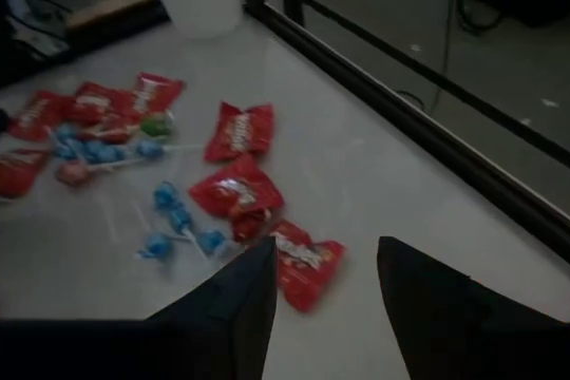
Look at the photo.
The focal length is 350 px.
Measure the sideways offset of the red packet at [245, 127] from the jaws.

71 mm left to line up with the red packet at [245, 127].

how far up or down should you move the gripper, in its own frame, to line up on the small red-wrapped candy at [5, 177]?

For the arm to point straight at the small red-wrapped candy at [5, 177], its up/down shift in the gripper's own frame is 64 mm down.

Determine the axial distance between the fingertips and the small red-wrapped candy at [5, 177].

Approx. 267 mm.

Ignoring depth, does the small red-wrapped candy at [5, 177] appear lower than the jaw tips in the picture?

No.

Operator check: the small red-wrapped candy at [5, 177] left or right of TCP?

The small red-wrapped candy at [5, 177]? left.

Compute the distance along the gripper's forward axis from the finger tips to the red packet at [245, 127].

About 290 mm along the axis.

